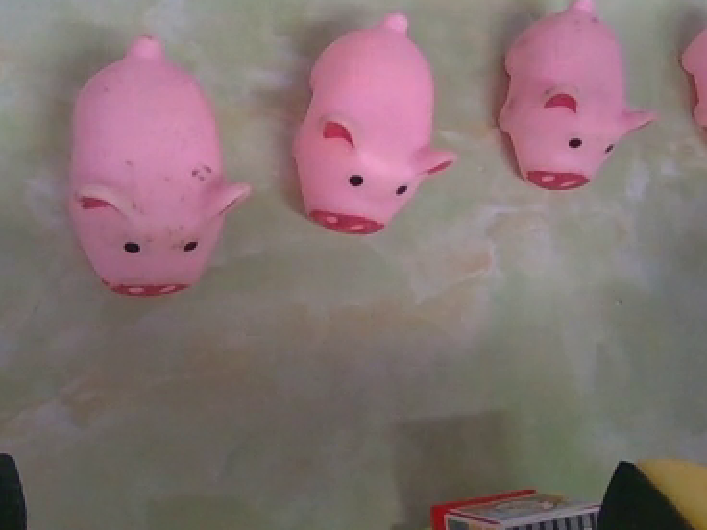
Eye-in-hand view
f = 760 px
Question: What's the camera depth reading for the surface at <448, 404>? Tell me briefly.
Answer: That's 18.7 centimeters.

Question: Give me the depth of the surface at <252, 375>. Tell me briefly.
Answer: Looks like 16.7 centimeters.

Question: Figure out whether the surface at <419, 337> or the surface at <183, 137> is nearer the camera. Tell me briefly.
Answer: Going with the surface at <183, 137>.

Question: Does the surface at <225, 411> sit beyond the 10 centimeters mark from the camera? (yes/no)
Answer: Yes

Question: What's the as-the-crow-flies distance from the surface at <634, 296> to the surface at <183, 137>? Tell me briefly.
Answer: approx 13.9 centimeters

